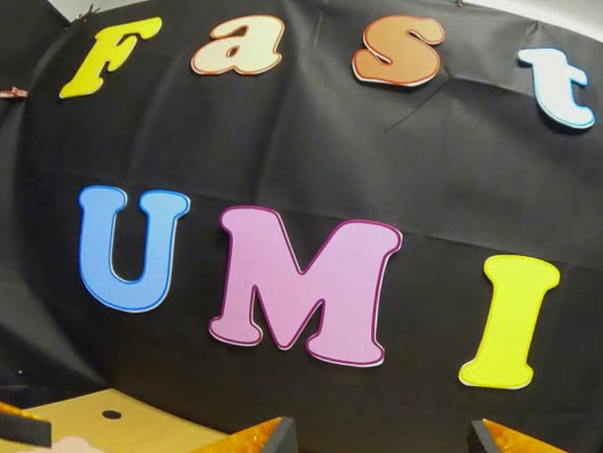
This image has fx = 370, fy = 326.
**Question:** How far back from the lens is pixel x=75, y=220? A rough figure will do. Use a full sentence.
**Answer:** Pixel x=75, y=220 appears at a camera distance of 80 cm.

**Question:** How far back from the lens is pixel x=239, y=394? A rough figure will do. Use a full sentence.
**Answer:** Pixel x=239, y=394 appears at a camera distance of 68 cm.

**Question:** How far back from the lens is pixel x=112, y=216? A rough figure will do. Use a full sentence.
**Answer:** Pixel x=112, y=216 appears at a camera distance of 77 cm.

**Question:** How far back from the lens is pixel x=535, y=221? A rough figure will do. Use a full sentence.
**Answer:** Pixel x=535, y=221 appears at a camera distance of 58 cm.

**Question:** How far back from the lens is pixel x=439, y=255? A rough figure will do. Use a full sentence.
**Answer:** Pixel x=439, y=255 appears at a camera distance of 61 cm.

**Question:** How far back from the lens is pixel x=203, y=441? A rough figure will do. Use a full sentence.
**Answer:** Pixel x=203, y=441 appears at a camera distance of 68 cm.

